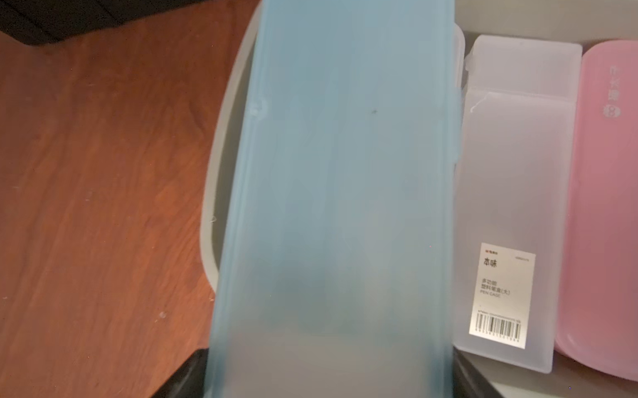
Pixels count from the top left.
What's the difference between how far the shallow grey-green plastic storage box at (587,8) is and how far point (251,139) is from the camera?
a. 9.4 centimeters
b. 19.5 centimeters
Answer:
a.
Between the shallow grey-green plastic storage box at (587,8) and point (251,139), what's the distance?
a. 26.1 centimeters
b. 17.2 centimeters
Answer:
a.
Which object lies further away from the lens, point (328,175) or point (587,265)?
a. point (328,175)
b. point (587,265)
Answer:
b.
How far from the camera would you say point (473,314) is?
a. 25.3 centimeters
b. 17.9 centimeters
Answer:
b.
